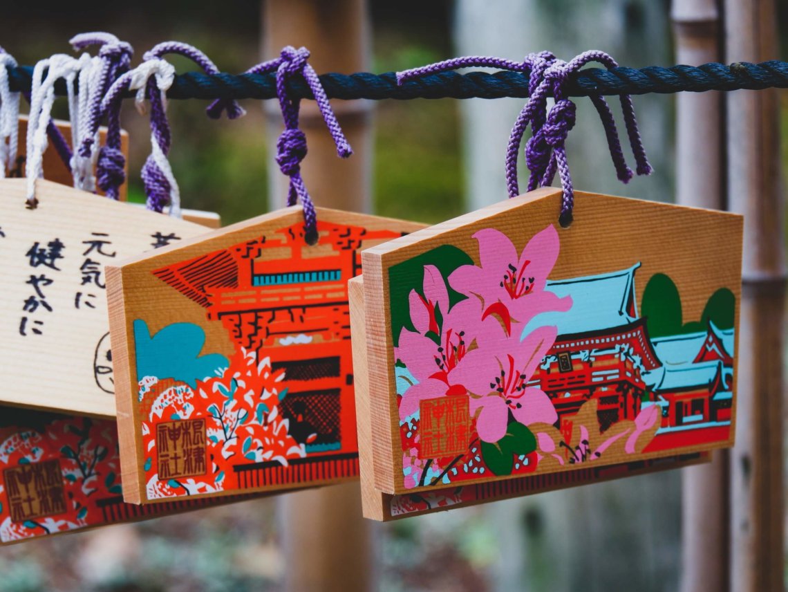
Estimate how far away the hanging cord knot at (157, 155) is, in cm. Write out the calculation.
Edges: (154, 56), (160, 212)
True size ~ 5.6 cm
Size in pixels = sqrt((160 - 154)**2 + (212 - 56)**2) = 156 px
Focal length ~ 2230 px
Distance = focal length * true size / size in pixels = 2230 * 5.6 / 156 = 80.1 cm
